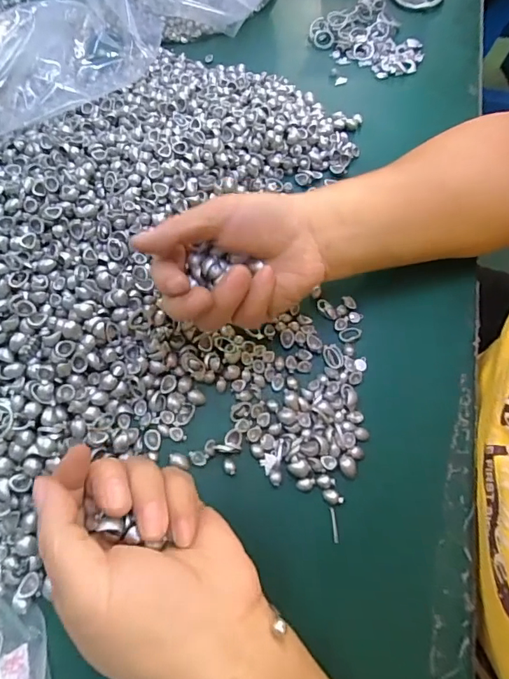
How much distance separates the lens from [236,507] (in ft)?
0.942

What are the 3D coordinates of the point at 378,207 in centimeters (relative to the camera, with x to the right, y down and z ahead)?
(7.6, -8.5, 27.4)

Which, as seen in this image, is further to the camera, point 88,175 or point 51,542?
point 88,175

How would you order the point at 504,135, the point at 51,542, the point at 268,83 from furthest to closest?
the point at 268,83
the point at 504,135
the point at 51,542

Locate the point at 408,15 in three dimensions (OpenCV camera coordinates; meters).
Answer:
(0.167, -0.350, 0.436)

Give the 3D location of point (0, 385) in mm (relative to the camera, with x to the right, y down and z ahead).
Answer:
(-157, 26, 271)

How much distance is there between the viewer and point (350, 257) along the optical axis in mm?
283

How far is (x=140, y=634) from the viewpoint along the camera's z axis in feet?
0.623

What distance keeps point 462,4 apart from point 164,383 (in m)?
0.515

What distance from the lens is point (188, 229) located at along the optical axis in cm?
24.3

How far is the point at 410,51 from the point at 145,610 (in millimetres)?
499

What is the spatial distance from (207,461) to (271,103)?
0.977 feet

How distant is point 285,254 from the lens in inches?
10.28

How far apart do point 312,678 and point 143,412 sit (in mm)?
153

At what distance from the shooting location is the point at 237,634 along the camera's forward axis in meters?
0.209

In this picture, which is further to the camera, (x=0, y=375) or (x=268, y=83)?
(x=268, y=83)

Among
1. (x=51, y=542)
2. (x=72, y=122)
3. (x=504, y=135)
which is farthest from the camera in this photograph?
(x=72, y=122)

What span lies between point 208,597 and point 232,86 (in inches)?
14.91

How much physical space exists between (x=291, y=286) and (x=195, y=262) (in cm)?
6.0

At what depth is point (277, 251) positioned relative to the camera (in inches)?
10.20

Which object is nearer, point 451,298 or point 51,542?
point 51,542

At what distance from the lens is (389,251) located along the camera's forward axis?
0.289 m

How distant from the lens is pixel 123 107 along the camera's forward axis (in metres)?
0.339
